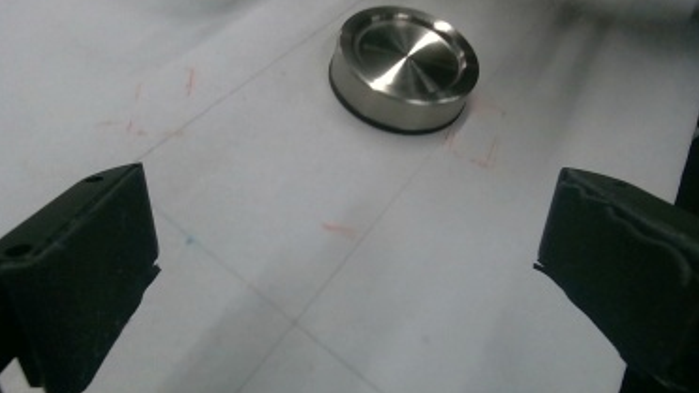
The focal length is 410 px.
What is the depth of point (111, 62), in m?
0.19
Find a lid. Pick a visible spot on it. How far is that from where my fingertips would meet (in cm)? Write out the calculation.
Where the fingertips would meet: at (341, 202), depth ≈ 10.8 cm
Lid: at (404, 66), depth ≈ 19.8 cm
Forward = object depth - fingertip depth = 19.8 - 10.8 = 9.0 cm
Right of the fingertips ≈ 3.5 cm
Down from the fingertips ≈ -7.0 cm
Straight-line distance = √(forward² + right² + down²) = √(9.0² + 3.5² + (-7.0)²) = 11.9 cm
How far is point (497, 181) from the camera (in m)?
0.19
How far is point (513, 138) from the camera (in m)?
0.21
